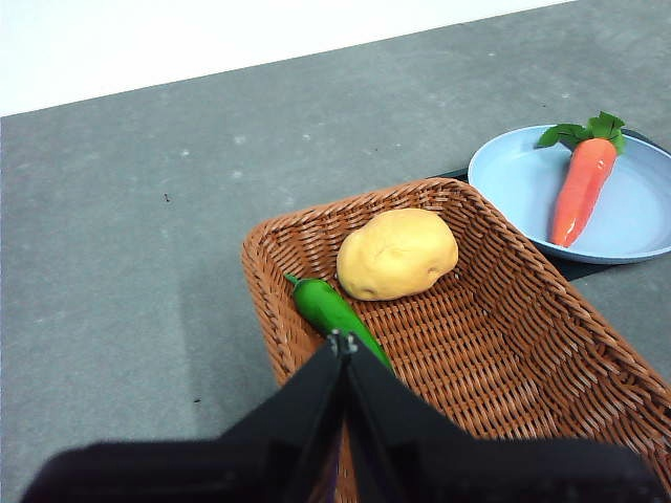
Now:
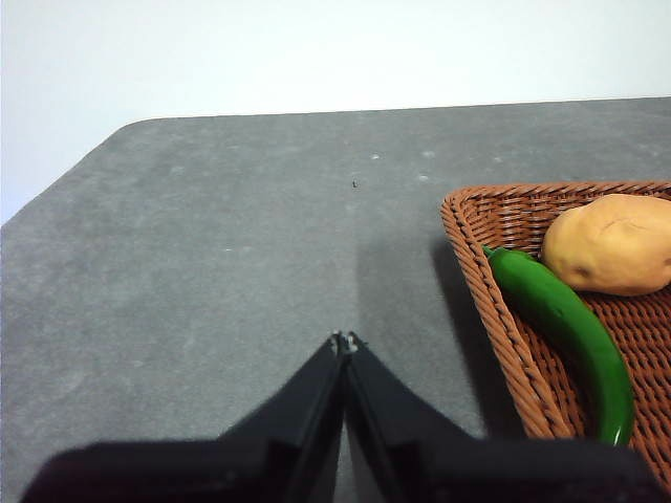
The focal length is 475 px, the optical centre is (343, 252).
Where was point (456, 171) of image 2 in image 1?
[268, 159]
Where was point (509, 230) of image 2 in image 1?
[311, 250]
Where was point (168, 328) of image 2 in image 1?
out of view
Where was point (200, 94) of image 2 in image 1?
out of view
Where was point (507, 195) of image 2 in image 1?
[303, 222]
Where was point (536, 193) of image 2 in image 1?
[326, 214]
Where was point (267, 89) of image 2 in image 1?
[46, 79]
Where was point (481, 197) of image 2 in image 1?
[279, 229]
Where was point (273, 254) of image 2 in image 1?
[91, 313]
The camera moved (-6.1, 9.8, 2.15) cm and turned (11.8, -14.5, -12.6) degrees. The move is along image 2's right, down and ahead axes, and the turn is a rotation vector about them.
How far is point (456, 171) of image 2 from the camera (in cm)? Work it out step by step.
In image 1: (268, 159)
Lens distortion: small
With the camera's turn undone = (268, 159) rotated by (-11.8, 14.5, 12.6) degrees = (400, 257)
Parallax in y = 257 − 171 = 86 px
Pixels from centre = 257 − 252 = 5 px
Depth = (focal length × move down − pixels from centre × move ahead) / parallax = (475 × 9.8 − 5 × 2.15) / 86 = (4655 − 10.75) / 86 = 4644.25 / 86 = 54.0 cm
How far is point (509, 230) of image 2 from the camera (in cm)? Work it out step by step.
In image 1: (311, 250)
Lens distortion: small
With the camera's turn undone = (311, 250) rotated by (-11.8, 14.5, 12.6) degrees = (422, 356)
Parallax in y = 356 − 230 = 126 px
Pixels from centre = 356 − 252 = 104 px
Depth = (focal length × move down − pixels from centre × move ahead) / parallax = (475 × 9.8 − 104 × 2.15) / 126 = (4655 − 223.6) / 126 = 4431.4 / 126 = 35.2 cm
